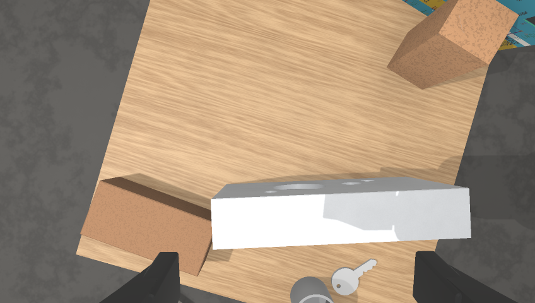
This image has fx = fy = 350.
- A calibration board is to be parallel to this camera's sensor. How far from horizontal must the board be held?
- approximately 1°
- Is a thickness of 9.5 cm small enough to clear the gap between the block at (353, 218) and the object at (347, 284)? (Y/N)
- N
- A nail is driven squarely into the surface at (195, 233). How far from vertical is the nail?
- approximately 0°
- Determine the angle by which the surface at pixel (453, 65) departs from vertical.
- approximately 0°
